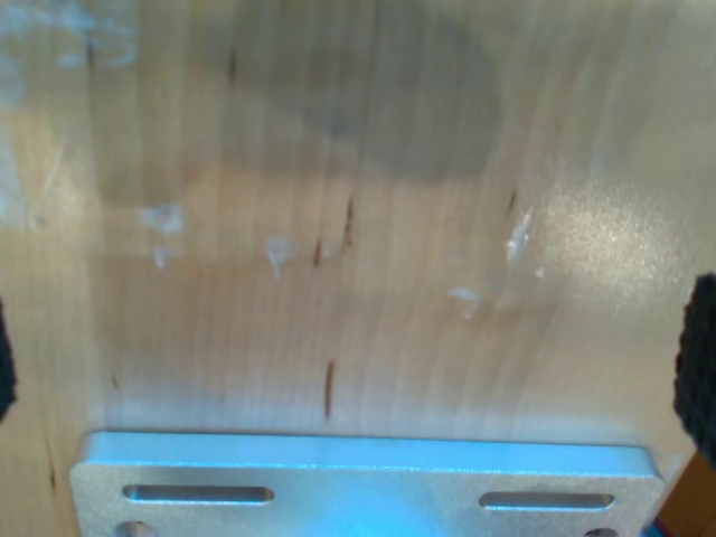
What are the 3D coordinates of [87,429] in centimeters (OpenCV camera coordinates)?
(-5.2, 3.0, 12.7)

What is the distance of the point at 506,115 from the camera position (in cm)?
9.8

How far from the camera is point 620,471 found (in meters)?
0.139

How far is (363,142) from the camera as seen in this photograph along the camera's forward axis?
0.099 metres

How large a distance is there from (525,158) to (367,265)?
0.098ft

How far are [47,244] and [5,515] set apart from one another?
2.73 inches

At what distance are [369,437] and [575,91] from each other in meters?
0.076

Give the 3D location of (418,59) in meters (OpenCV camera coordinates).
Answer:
(0.007, -0.028, 0.093)

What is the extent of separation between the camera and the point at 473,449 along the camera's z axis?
0.137m

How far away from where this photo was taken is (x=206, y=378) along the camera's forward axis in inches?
4.83

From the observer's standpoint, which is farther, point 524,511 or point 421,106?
point 524,511

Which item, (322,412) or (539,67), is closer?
(539,67)

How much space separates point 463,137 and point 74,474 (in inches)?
3.68

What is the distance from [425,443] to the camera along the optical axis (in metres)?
0.136

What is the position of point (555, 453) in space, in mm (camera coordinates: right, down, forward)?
(38, 38, 139)

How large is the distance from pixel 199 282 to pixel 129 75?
0.034 meters

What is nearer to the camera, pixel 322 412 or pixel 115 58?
pixel 115 58

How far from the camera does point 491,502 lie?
145 mm

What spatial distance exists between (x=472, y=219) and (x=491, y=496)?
0.067m

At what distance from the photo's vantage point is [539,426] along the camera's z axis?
0.447 feet

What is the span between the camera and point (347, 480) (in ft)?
0.442
